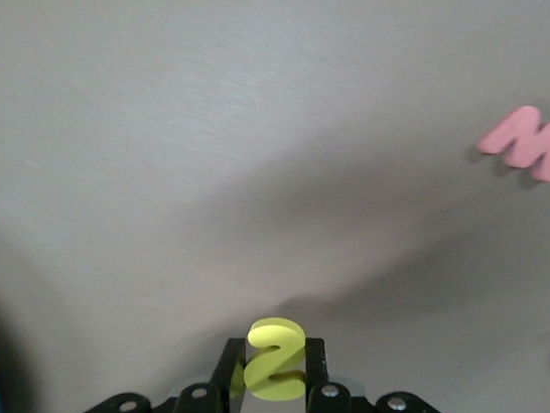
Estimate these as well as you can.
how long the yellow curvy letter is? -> Approx. 32 mm
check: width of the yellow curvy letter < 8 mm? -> No
